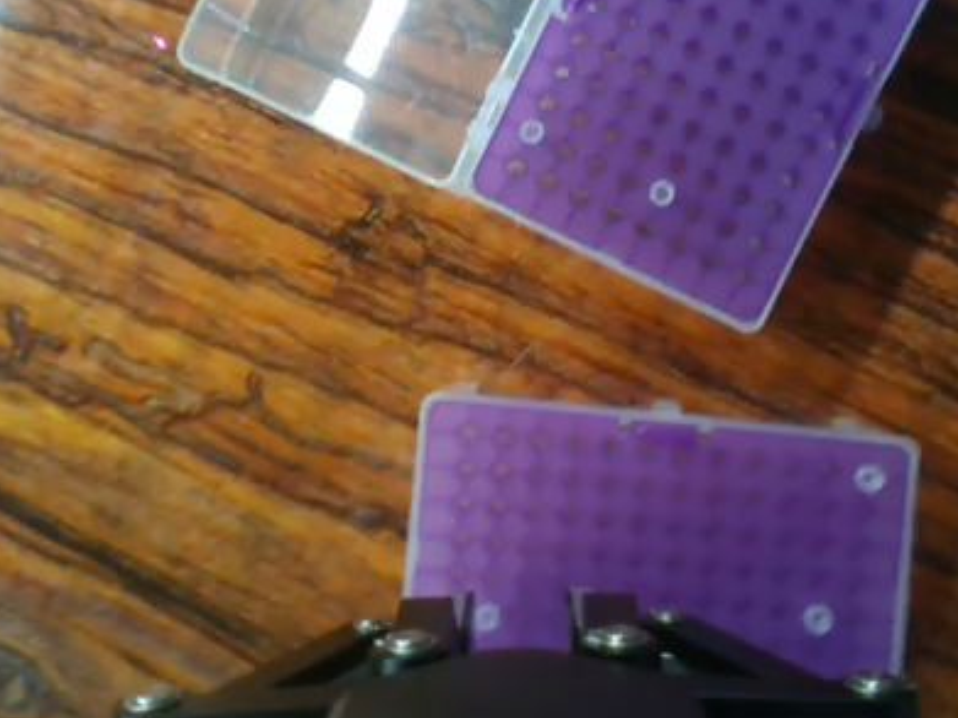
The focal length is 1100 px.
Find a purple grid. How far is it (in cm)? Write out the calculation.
Pixel: (721, 523)
Edge pixels: (413, 517), (906, 557)
Apparent size = √((906 - 413)² + (557 - 517)²) = 495 px
Actual size ≈ 12.4 cm
Depth = focal length × actual size / apparent size = 1100 × 12.4 / 495 = 27.6 cm
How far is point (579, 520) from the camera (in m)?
0.277
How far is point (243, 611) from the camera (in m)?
0.322
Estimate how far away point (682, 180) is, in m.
0.271
